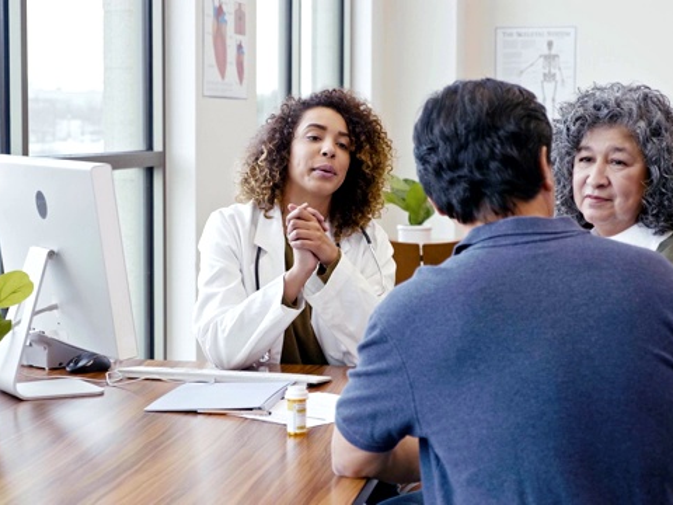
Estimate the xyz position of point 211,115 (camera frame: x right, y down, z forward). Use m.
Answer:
(-0.47, -0.52, 4.52)

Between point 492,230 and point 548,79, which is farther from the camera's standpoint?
point 548,79

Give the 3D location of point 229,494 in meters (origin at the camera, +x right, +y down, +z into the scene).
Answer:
(-0.16, 0.37, 1.82)

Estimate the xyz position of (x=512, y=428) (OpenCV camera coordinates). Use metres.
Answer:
(0.22, 0.22, 1.48)

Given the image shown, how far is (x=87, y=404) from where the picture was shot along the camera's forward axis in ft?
7.95

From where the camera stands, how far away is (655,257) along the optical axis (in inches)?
61.9

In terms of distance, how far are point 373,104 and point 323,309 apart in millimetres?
4758

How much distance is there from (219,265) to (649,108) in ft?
3.58

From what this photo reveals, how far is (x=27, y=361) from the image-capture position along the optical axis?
9.16 ft

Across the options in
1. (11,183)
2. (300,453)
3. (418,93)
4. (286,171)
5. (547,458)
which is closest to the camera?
(547,458)

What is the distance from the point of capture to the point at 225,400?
93.4 inches

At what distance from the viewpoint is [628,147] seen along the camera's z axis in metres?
2.51

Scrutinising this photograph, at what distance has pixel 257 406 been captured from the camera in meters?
2.31

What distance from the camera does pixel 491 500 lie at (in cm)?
151

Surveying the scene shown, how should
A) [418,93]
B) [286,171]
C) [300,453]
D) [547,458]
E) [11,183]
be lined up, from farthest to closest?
[418,93]
[286,171]
[11,183]
[300,453]
[547,458]

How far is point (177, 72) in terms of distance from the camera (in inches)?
172

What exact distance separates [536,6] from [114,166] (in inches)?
192

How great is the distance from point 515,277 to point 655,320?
184 millimetres

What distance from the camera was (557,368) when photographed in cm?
147

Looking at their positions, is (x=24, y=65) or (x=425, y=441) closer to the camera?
(x=425, y=441)

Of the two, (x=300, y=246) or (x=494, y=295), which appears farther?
(x=300, y=246)

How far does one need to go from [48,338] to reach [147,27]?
6.16 ft

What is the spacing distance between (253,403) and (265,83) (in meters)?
3.73
